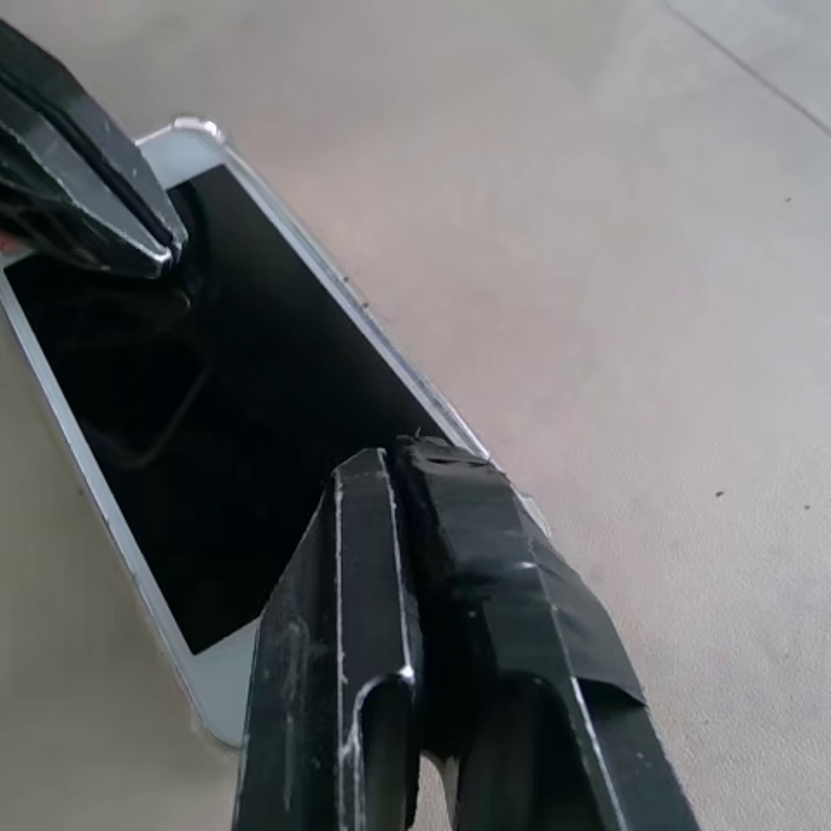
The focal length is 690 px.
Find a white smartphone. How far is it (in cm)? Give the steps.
Position in the image: (208, 405)
Edge pixels: (91, 495), (385, 337)
Size in pixels = √((385 − 91)² + (495 − 337)²) = 334 px
Physical size ≈ 5.5 cm
Distance = focal length × physical size ÷ size in pixels = 690 × 5.5 ÷ 334 = 11.4 cm
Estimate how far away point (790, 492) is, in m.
0.107
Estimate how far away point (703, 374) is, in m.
0.116
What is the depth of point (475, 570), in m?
0.062
